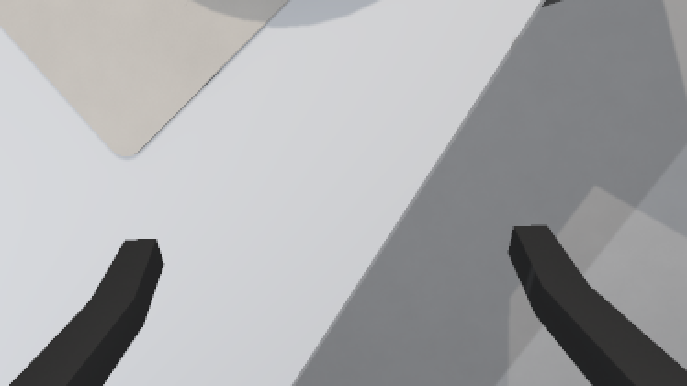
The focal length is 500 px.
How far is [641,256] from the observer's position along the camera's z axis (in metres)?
1.177

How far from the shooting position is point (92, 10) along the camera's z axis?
0.831ft

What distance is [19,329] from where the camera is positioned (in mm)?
318

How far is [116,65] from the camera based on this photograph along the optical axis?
0.853 ft

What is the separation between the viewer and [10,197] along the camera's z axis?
0.293 meters

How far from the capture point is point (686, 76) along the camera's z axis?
3.485 ft

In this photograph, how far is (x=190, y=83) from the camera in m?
0.257

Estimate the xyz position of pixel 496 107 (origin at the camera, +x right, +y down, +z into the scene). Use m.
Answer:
(0.336, -0.193, 1.127)

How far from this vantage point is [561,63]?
1085mm

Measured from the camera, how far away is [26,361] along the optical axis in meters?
0.324
